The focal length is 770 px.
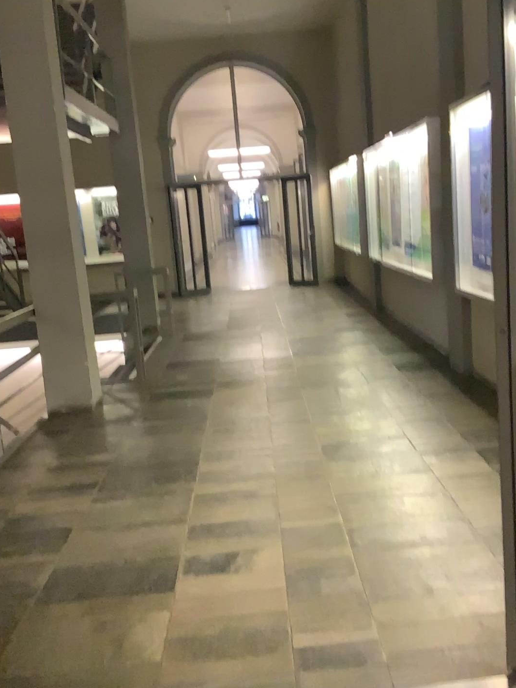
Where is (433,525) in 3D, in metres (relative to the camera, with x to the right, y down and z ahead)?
(0.81, 0.84, 3.54)

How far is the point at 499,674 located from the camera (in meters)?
2.42

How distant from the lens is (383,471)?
4254 millimetres

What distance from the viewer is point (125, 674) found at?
8.51ft

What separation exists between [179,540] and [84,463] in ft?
4.32

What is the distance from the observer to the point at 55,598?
10.5 feet

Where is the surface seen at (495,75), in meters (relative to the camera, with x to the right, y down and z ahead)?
(0.65, -0.74, 2.10)

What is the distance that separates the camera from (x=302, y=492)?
407 cm

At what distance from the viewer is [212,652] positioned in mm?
2677

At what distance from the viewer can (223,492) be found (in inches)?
164

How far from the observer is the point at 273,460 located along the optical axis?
4526mm

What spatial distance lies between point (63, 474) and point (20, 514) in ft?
1.71

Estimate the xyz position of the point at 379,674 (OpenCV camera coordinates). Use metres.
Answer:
(0.39, 1.05, 2.46)

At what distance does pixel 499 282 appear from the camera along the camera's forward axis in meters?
2.22
